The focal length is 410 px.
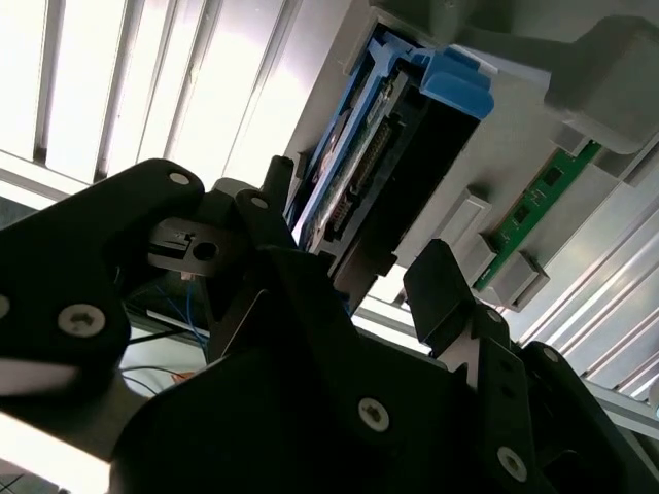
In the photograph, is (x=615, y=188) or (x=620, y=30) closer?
(x=620, y=30)

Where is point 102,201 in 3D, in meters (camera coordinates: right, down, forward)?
(-0.047, -0.009, 0.083)

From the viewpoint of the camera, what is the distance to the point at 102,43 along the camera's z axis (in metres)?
0.23

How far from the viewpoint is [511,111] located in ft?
0.80

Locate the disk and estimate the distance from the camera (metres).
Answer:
(412, 144), 0.106 metres

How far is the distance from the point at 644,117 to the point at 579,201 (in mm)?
184

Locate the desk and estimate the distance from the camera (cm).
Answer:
(94,72), 24.3 cm

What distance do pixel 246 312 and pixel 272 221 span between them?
0.085ft

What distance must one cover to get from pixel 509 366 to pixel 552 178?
196mm

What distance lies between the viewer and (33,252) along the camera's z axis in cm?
6.6

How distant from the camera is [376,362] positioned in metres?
0.07

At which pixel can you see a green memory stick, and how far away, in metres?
[541,201], 0.253 metres

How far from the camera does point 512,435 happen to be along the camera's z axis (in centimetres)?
7.4

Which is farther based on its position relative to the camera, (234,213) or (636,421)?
(636,421)

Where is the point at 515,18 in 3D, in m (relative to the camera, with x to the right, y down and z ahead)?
(0.101, -0.123, 0.219)

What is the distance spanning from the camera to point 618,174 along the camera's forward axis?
0.24m

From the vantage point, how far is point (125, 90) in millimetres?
248

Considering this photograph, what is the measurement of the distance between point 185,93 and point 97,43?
5.5 centimetres

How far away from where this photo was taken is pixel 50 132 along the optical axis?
0.864ft

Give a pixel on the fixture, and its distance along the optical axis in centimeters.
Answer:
[494, 175], 26.4 centimeters

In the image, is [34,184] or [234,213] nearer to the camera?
[234,213]
